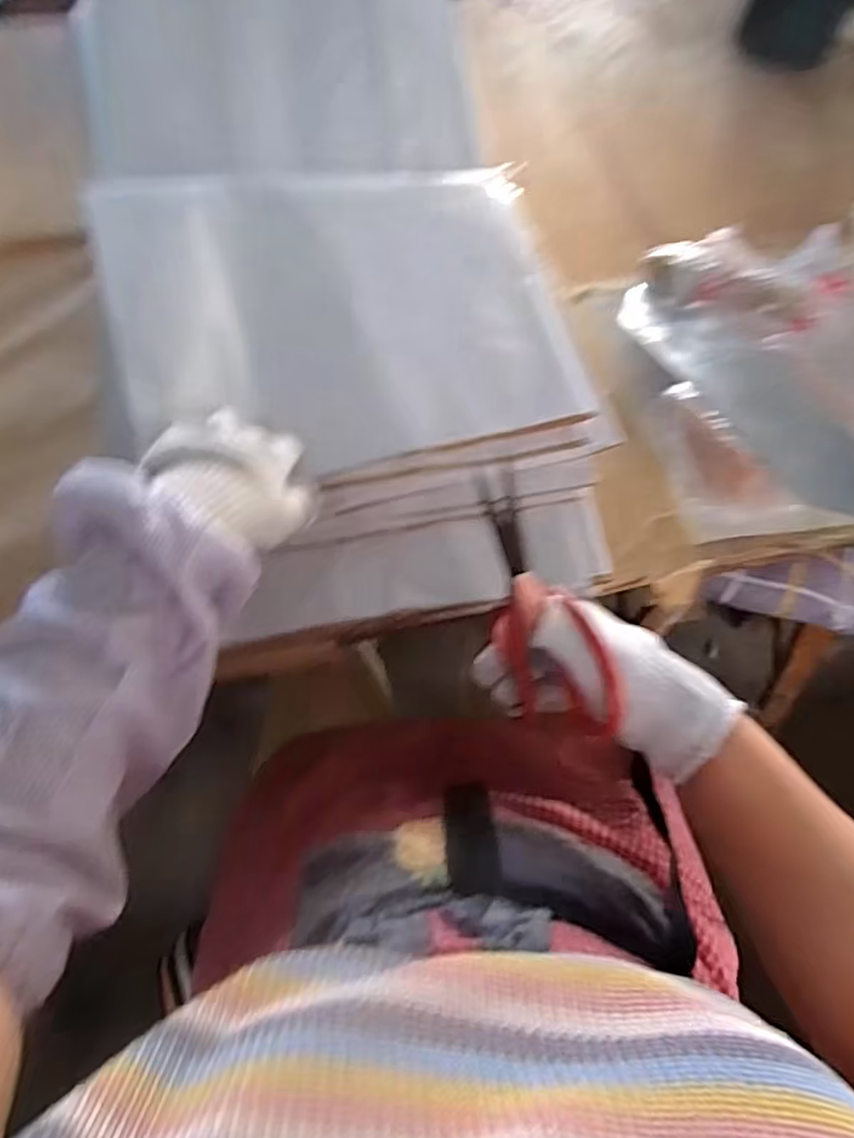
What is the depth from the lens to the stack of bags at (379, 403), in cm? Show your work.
Opposite edges: (126, 413), (606, 413)
Real size across the line of sight ≈ 38.4 cm
Size in the image = 606 − 126 = 480 px
Focal length ≈ 680 px
Distance from the camera = focal length × real size / size in the image = 680 × 38.4 / 480 = 54.4 cm
